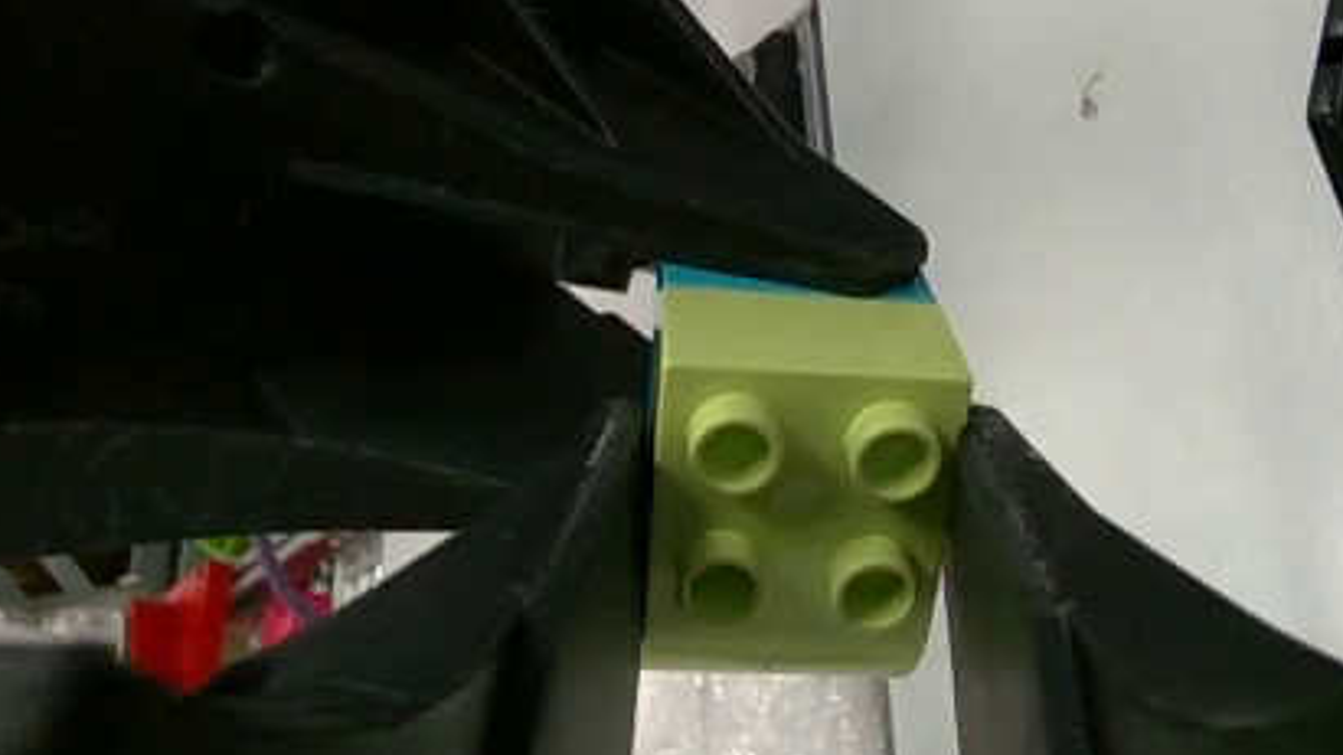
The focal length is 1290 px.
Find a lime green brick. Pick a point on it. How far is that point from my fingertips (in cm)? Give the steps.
Where the fingertips would meet: pixel (799, 427), depth ≈ 14.9 cm
Lime green brick: pixel (805, 416), depth ≈ 13.1 cm
Forward = object depth - fingertip depth = 13.1 - 14.9 = -1.8 cm
Right of the fingertips ≈ 0.1 cm
Down from the fingertips ≈ -0.4 cm
Straight-line distance = √(forward² + right² + down²) = √((-1.8)² + 0.1² + (-0.4)²) = 1.8 cm
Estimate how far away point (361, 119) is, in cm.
14.8
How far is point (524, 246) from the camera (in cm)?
20.8
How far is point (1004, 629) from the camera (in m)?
0.097
